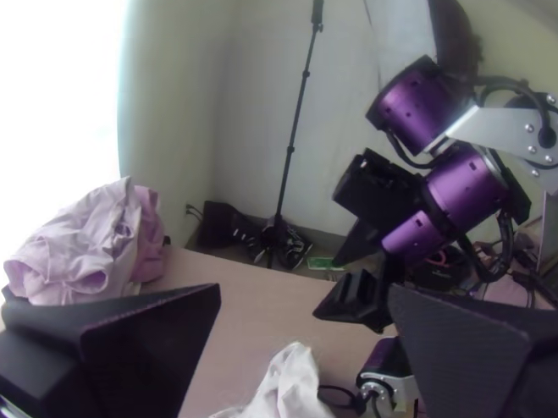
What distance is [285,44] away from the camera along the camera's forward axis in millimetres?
1450

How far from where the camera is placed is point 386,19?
38.60 inches

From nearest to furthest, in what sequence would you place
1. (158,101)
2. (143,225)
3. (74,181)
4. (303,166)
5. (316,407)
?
(316,407) → (143,225) → (74,181) → (158,101) → (303,166)

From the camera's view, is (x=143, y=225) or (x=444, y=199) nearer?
(x=444, y=199)

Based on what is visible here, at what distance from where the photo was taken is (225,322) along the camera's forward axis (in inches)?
17.58

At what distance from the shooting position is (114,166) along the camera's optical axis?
871 mm

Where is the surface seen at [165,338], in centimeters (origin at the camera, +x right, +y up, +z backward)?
(-3.2, -3.5, -7.0)

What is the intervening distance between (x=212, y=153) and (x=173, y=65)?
0.778 metres

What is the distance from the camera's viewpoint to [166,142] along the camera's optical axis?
119.5 centimetres

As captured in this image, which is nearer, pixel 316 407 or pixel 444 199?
pixel 444 199

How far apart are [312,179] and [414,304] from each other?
177.5 cm

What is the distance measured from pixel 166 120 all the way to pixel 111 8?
1.925 ft

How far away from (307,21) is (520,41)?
1.223 m

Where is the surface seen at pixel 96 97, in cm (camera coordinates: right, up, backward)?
(-53.8, 32.6, -69.1)

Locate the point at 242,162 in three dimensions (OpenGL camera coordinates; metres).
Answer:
(-0.234, 0.299, -1.840)

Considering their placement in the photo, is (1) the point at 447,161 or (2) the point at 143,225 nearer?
(1) the point at 447,161

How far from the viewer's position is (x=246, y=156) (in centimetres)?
181.9

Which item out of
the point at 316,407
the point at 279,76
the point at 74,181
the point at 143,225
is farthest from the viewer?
the point at 279,76

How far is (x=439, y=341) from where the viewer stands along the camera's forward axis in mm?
67

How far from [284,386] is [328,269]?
163.9 cm

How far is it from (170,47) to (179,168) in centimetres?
60.5

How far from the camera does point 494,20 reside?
99.0 cm

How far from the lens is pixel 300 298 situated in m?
0.516
